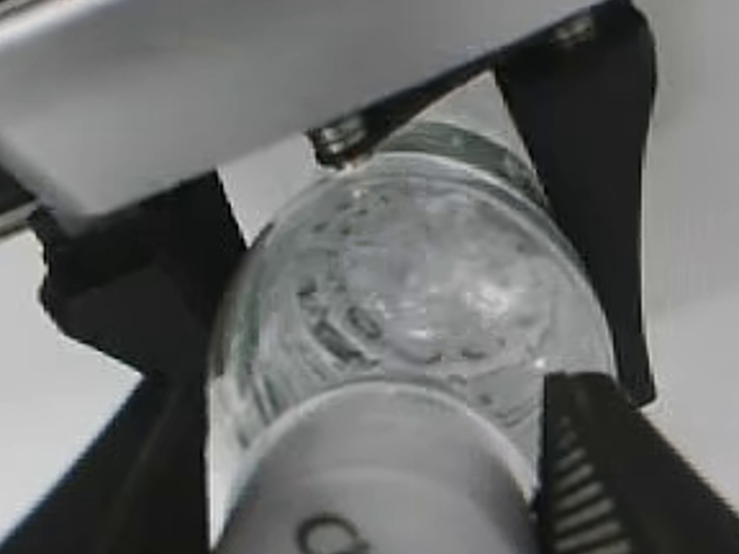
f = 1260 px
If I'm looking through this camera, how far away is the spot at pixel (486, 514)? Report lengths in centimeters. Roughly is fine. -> Approximately 11 centimeters
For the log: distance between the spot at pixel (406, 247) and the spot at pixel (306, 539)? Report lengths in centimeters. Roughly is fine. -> Approximately 6 centimeters
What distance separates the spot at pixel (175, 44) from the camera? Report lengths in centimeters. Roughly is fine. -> Approximately 11 centimeters
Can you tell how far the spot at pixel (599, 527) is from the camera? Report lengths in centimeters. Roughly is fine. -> Approximately 10 centimeters
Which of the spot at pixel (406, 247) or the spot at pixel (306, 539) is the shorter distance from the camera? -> The spot at pixel (306, 539)
